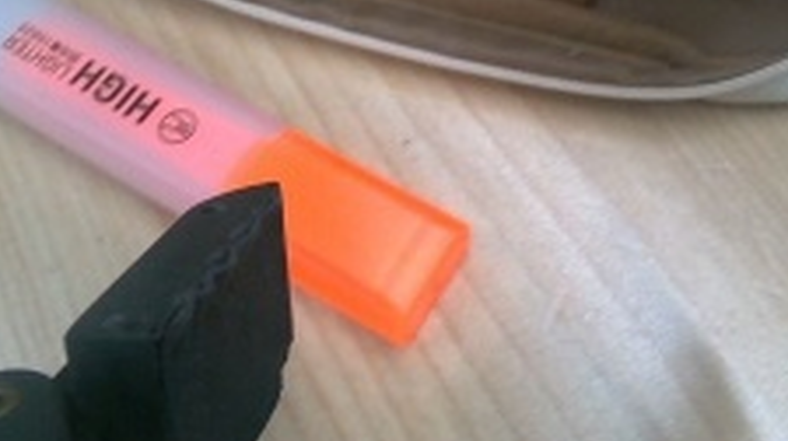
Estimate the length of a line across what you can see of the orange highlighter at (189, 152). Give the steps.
Real size ~ 2.3 cm
Edge pixels: (162, 202), (223, 92)
Size in the image = sqrt((223 - 162)**2 + (202 - 92)**2) = 126 px
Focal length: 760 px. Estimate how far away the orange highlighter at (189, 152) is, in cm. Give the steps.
Distance from the camera = focal length * real size / size in the image = 760 * 2.3 / 126 = 13.9 cm
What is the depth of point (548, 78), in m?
0.15
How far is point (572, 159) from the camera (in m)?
0.15
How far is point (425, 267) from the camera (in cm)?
12.8
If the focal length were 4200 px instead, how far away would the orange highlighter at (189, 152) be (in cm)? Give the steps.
Distance from the camera = focal length * real size / size in the image = 4200 * 2.3 / 126 = 76.7 cm
